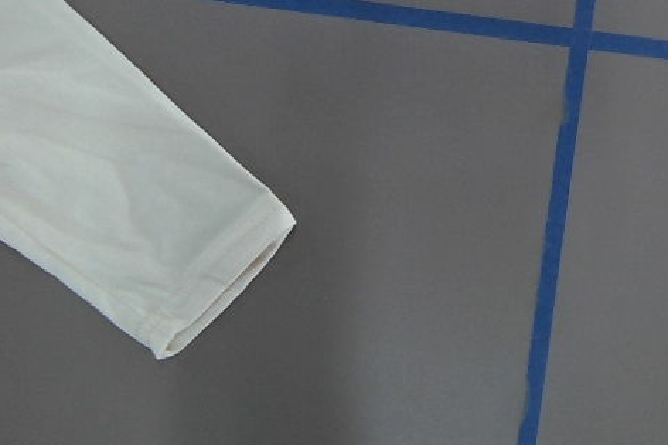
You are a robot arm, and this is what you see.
- Edge to edge, how wide is the cuff at pixel (204,282)? No need to be exact. Use a full sentence.
- Measured across, the cuff at pixel (204,282) comes to 1 inch.
- How long is the cuff at pixel (204,282) please? No need to be exact. Use a full sentence.
- At full length, the cuff at pixel (204,282) measures close to 4 inches.
- Give me the range from the camera to the cuff at pixel (204,282). No need to be exact. Use a full sentence.
- The cuff at pixel (204,282) sits 13 inches from the camera.
